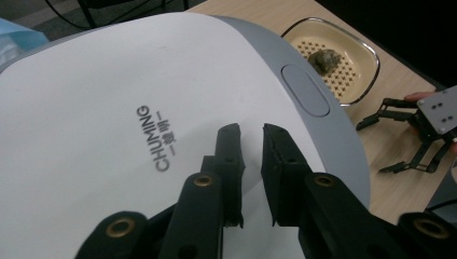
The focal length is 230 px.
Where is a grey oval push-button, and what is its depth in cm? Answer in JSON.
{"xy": [304, 89], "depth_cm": 14.7}
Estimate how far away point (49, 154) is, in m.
0.105
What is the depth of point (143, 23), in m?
0.154
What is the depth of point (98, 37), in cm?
14.1
